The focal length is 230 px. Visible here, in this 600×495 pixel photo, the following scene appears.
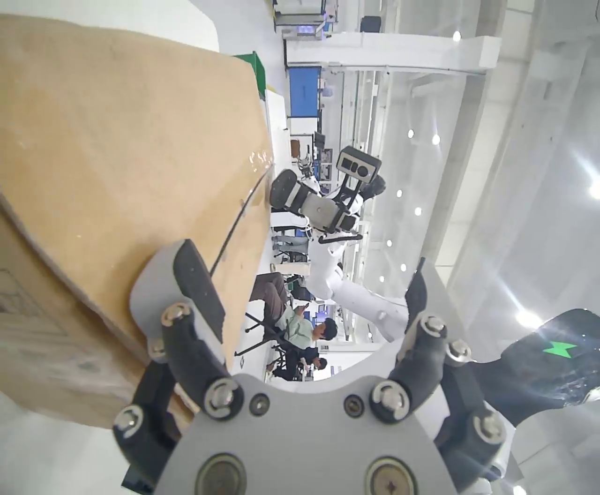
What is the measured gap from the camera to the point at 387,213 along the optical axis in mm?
6785

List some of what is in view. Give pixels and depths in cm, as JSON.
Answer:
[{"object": "box", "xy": [156, 144], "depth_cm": 10.8}]

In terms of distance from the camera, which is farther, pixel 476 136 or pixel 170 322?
pixel 476 136

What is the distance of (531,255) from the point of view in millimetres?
3932

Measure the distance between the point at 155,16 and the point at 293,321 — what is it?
2556 millimetres

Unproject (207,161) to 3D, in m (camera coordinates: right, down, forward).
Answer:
(-0.071, -0.062, 0.159)

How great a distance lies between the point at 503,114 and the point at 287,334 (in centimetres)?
542.6

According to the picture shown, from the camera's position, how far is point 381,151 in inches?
238.71

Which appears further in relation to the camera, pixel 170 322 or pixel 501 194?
pixel 501 194

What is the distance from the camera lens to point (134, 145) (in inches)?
3.66

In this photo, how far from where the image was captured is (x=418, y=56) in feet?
13.59

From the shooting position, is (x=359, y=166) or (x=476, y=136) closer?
(x=359, y=166)

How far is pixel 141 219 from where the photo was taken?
93mm

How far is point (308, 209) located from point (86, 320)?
0.31 meters

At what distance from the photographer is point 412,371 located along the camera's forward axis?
64 mm

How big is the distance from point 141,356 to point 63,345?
33 millimetres

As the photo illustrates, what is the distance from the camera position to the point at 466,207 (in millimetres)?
4833

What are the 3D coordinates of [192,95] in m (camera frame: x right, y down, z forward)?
(-0.075, -0.099, 0.142)
